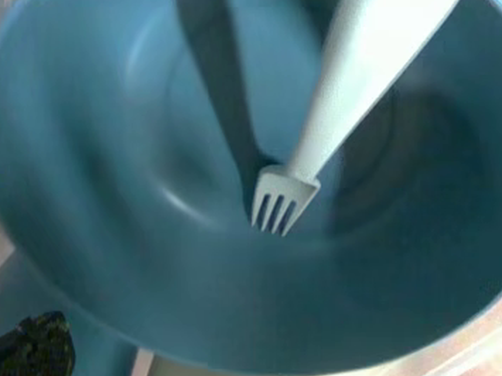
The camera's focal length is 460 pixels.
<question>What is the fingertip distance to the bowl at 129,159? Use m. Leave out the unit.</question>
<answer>0.125</answer>
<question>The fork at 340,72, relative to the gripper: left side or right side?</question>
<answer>right</answer>
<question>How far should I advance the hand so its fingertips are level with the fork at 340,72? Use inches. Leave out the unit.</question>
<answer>1.7</answer>
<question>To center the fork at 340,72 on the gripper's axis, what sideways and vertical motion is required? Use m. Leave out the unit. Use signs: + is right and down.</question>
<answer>(0.011, -0.045)</answer>
